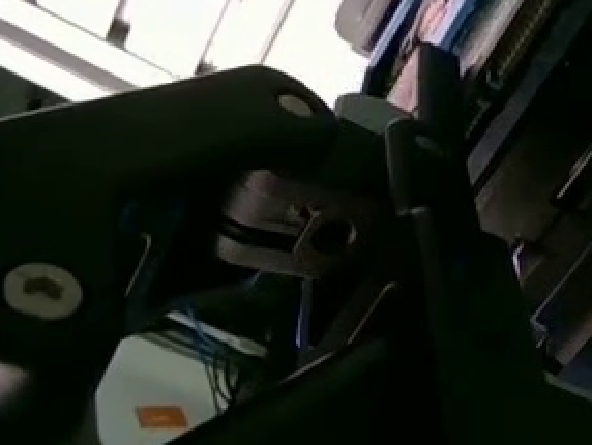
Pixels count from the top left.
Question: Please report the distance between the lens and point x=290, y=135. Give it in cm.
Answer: approx. 10.6cm

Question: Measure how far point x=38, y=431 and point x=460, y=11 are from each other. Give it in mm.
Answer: approx. 123mm

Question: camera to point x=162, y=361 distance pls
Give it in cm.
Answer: approx. 143.6cm

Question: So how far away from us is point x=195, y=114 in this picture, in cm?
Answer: approx. 10.3cm

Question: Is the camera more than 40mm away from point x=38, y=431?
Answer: yes

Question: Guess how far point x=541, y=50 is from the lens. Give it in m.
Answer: approx. 0.123m

